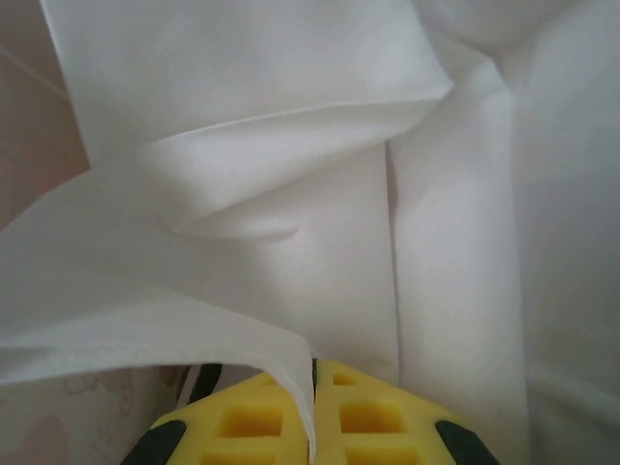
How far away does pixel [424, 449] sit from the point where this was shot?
Roughly 6 cm from the viewpoint.
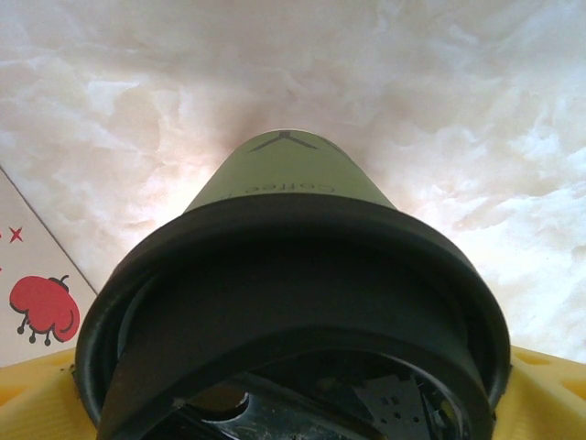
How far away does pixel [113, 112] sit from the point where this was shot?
Roughly 15 cm from the viewpoint.
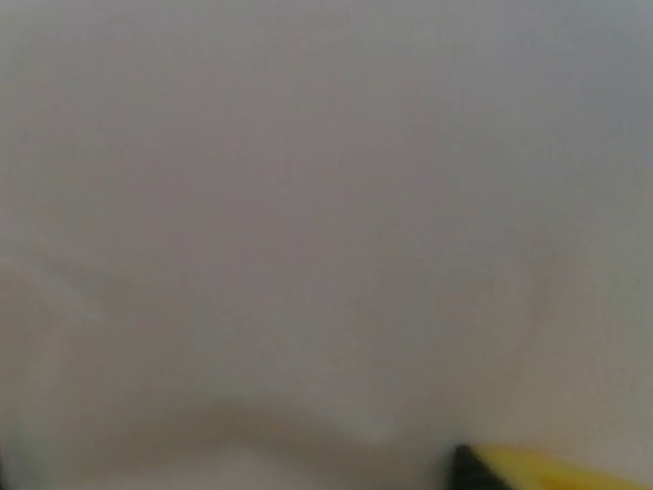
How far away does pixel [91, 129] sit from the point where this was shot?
Roughly 8 cm from the viewpoint.
